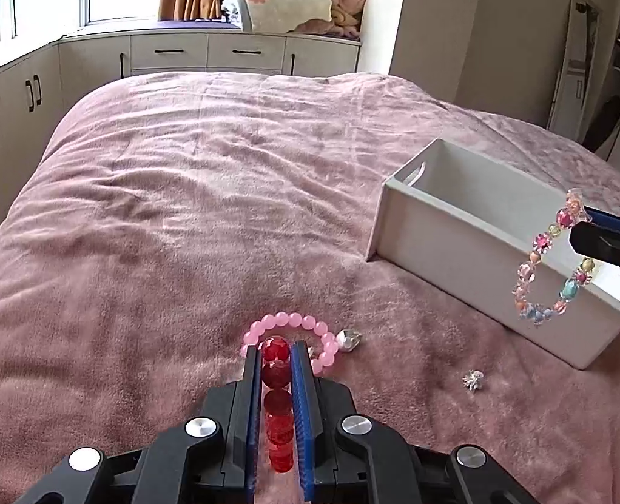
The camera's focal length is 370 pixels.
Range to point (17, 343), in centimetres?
22.3 cm, roughly.
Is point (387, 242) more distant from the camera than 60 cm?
No.
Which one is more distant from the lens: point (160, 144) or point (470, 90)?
I'd go with point (470, 90).
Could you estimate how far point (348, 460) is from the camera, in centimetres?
It's about 7.2 cm away.
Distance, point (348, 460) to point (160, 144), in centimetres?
About 52.1 cm.
